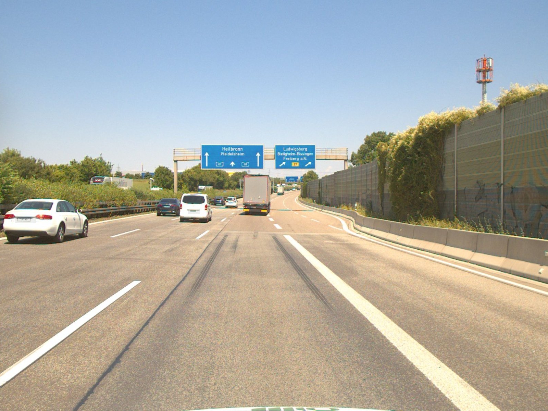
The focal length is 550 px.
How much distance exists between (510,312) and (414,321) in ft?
5.75

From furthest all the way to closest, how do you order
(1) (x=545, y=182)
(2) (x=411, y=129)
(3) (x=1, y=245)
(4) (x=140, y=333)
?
(2) (x=411, y=129) > (3) (x=1, y=245) > (1) (x=545, y=182) > (4) (x=140, y=333)

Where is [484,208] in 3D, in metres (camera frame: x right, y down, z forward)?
(7.50, 0.11, 19.84)

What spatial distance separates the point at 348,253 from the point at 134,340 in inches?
462

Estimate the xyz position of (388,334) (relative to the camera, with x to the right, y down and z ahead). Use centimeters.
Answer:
(135, 145, 656)

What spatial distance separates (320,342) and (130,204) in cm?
4172

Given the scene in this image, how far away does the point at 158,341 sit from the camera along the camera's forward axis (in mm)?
6101

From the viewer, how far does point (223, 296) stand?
9.02m

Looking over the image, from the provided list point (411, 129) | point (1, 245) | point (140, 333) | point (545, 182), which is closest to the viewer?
point (140, 333)

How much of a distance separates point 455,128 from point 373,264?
33.8ft

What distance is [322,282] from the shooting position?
430 inches

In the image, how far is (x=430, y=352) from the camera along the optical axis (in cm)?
586

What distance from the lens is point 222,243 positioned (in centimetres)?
2044

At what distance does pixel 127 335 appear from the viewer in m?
6.32

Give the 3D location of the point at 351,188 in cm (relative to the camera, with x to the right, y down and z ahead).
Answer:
(979, -210, 6994)

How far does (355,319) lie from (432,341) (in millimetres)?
1353

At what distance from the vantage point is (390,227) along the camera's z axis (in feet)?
81.8

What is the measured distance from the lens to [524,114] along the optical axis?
1692 cm

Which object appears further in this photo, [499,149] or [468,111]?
[468,111]

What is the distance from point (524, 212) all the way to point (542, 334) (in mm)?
11192

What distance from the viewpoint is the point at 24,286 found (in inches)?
386

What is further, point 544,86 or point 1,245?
point 1,245

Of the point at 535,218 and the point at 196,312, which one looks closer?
the point at 196,312
